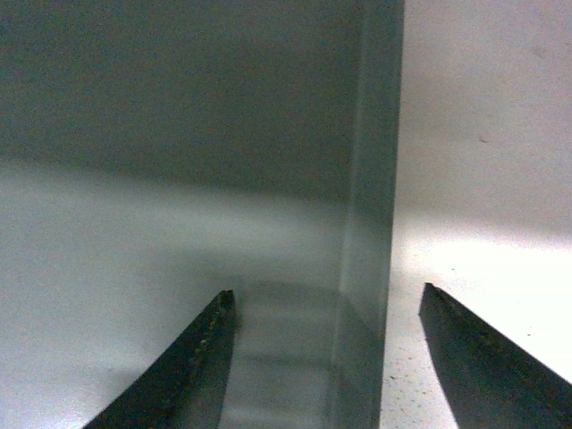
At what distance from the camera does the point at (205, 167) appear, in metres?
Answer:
0.10
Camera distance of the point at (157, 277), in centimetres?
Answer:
10
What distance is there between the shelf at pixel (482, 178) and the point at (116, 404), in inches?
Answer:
4
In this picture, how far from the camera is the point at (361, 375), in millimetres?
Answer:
104
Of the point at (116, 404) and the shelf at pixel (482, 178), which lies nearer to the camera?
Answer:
point at (116, 404)
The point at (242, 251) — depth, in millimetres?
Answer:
104
